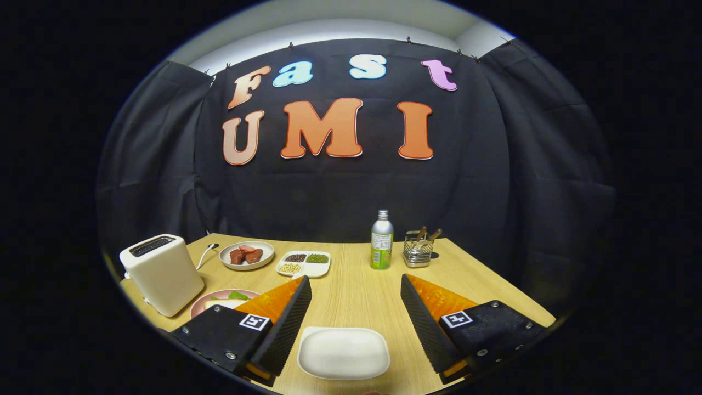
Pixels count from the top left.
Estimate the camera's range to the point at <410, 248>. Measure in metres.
Depth: 0.523m.
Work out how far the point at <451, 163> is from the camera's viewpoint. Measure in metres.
It's about 0.704m away.
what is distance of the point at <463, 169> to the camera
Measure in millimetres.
Roughly 702mm.
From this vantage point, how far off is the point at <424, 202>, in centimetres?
75.8cm.
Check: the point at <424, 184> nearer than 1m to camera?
yes
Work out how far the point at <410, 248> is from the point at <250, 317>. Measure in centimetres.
Somewhere around 51.7cm.
